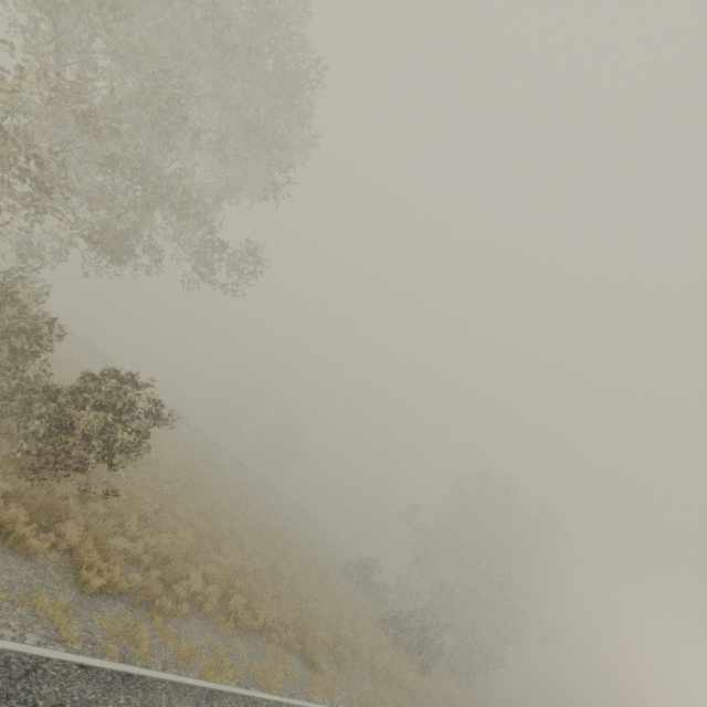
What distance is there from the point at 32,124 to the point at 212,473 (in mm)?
24685

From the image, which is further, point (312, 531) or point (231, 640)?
point (312, 531)

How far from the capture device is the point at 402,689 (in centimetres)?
1706

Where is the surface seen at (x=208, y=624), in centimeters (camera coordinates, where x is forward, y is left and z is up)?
(950, 390, -729)

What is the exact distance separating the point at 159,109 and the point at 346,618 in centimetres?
2445

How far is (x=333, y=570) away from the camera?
30.0 metres

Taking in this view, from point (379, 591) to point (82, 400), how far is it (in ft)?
107

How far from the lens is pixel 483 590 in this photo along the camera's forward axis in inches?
1241

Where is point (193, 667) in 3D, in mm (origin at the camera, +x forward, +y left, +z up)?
(7453, 3366, -6626)

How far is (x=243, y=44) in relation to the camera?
12.2 m

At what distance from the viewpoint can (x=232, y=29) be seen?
1264cm

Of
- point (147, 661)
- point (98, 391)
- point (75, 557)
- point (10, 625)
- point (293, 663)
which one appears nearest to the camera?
point (10, 625)

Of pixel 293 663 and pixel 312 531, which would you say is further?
pixel 312 531

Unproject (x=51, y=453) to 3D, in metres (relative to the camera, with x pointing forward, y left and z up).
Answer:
(9.05, 7.73, -2.56)

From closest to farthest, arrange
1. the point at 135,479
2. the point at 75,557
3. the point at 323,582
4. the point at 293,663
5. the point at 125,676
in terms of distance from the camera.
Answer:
the point at 125,676 → the point at 75,557 → the point at 293,663 → the point at 135,479 → the point at 323,582

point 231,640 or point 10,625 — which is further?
point 231,640

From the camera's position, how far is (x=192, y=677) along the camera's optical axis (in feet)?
23.7

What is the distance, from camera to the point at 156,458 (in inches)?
718

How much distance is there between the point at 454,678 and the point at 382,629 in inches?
392
